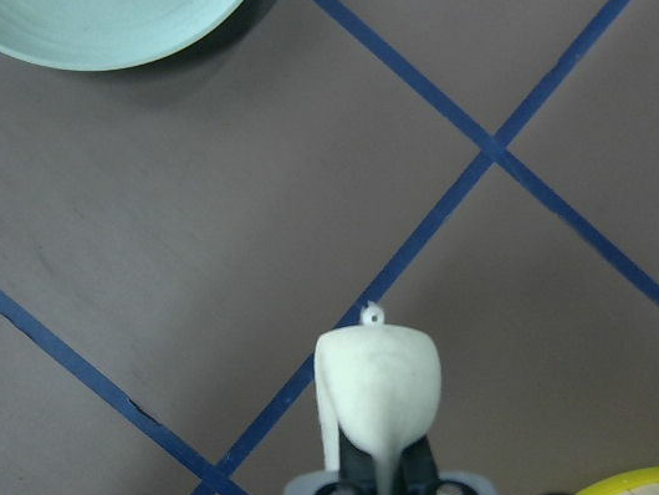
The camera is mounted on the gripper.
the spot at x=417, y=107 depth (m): 0.320
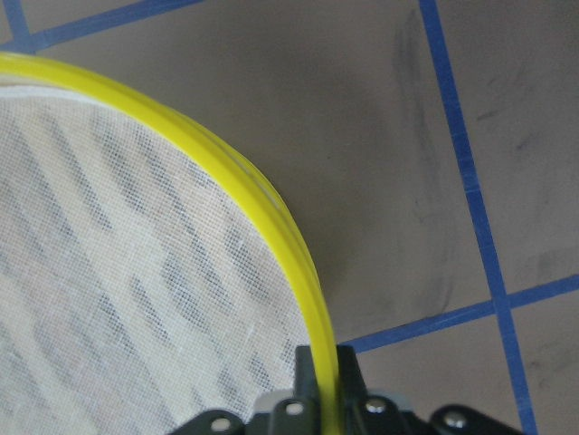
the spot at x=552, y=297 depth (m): 0.269
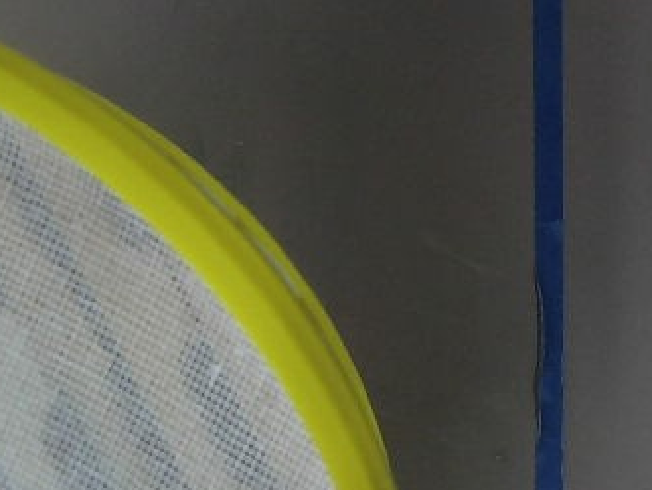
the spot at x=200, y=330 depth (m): 0.148
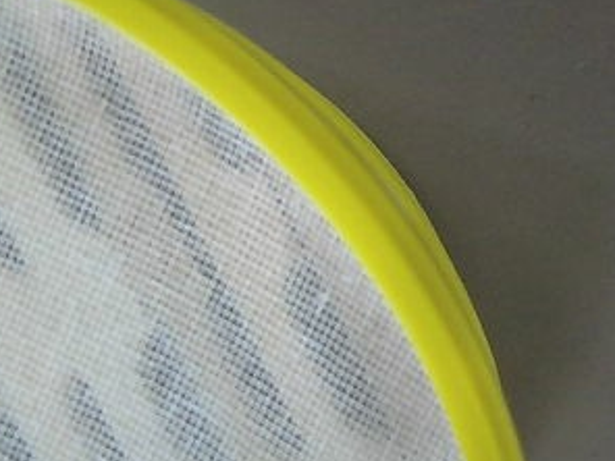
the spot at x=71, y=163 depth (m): 0.162
